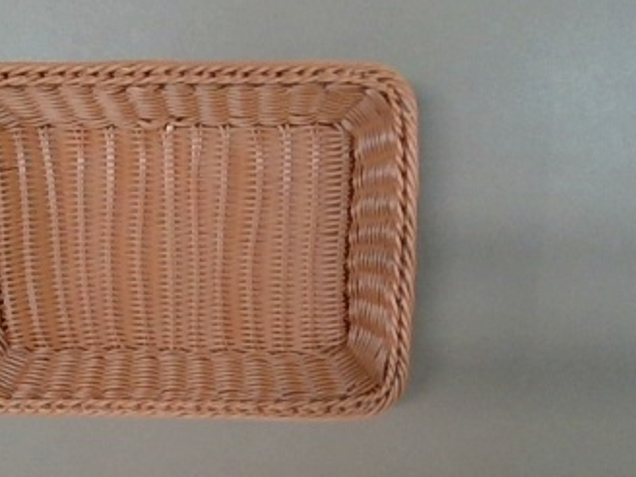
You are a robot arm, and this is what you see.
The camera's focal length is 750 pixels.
Operator: How far do you reckon the brown basket at column 167, row 74 is from pixel column 328, row 287? Give it in inches. Answer in JSON.
Robot: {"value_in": 7.8}
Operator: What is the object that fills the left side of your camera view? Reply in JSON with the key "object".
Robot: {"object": "woven basket"}
Operator: As seen in the photo, which lies farther from the camera: pixel column 569, row 99 or the brown basket at column 167, row 74? Answer in JSON.
Robot: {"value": "pixel column 569, row 99"}
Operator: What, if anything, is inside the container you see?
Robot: Nothing is inside it; it is empty.
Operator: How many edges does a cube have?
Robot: Twelve edges
Operator: In the actual world, pixel column 318, row 136 is how far from pixel column 532, row 142? Give it in inches. Answer in JSON.
Robot: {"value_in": 6.3}
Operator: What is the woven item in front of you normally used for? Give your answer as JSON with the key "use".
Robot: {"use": "holding or storing small items, such as bread or fruit"}
Operator: How far are pixel column 452, row 4 and pixel column 569, row 99 from each other? Give it in inches. Answer in JSON.
Robot: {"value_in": 4.4}
